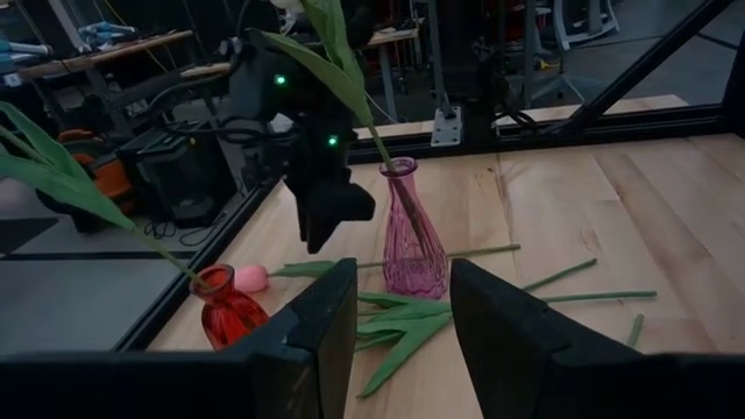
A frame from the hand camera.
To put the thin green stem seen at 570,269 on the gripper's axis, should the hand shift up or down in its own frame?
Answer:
Down
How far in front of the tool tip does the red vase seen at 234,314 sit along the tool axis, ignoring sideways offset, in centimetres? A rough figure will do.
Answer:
~17 centimetres
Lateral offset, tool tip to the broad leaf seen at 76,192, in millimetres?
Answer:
Left by 215 millimetres
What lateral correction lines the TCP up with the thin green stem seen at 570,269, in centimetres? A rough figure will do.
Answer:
Right by 19 centimetres
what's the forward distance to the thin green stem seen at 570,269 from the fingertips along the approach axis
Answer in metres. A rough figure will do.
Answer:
~0.25 metres
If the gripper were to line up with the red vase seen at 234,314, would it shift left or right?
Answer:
Left
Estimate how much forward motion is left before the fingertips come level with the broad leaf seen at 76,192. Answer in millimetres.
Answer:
~148 millimetres
